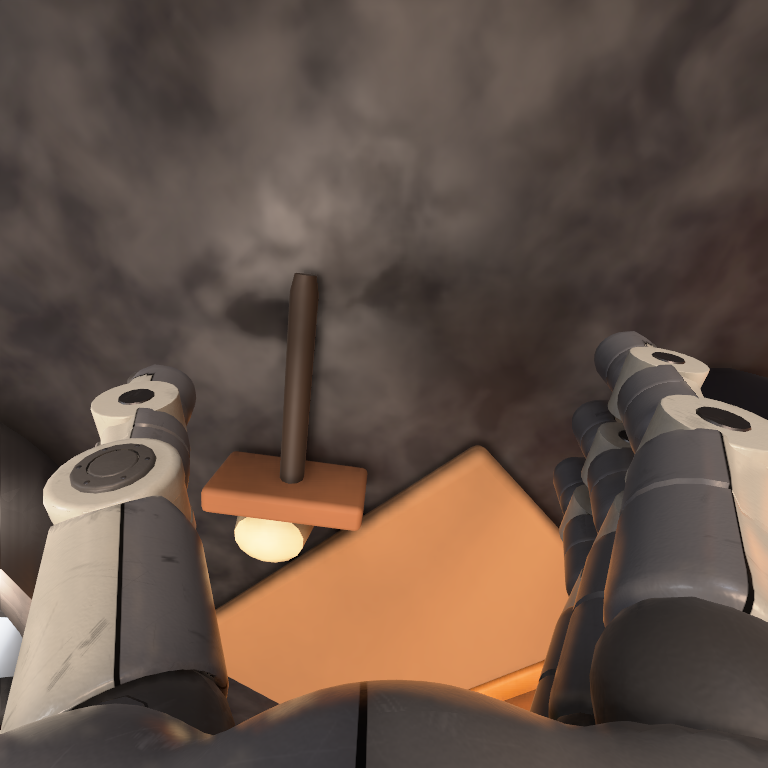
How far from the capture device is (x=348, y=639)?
340 millimetres

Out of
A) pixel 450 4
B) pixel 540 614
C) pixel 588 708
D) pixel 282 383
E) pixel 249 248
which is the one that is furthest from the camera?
pixel 540 614

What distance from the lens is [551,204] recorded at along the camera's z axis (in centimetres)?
19.1

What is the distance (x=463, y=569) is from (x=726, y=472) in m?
0.265

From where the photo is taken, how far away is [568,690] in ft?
0.213

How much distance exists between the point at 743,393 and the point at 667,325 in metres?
0.051

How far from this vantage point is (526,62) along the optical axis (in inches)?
6.54

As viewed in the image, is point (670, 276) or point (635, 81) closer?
point (635, 81)

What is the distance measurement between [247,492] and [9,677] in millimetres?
321

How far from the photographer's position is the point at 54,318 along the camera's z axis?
0.743 ft

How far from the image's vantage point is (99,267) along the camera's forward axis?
212 mm

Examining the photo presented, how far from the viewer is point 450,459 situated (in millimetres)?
267

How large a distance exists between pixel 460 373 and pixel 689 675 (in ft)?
0.666

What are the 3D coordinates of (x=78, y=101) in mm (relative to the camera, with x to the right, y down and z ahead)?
(-146, -135, 177)

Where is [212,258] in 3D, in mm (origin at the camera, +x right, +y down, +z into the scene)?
(-96, -70, 208)

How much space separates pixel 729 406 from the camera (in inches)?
3.43

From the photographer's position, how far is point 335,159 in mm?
185

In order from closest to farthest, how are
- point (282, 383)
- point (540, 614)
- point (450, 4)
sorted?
point (450, 4), point (282, 383), point (540, 614)

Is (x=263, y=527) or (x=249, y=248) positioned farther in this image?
(x=263, y=527)

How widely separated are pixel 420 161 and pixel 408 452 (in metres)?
0.179

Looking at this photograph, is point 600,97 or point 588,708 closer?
point 588,708

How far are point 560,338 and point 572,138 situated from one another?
102mm

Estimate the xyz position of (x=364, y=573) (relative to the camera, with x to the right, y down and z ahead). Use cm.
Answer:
(-1.6, 15.2, 29.8)
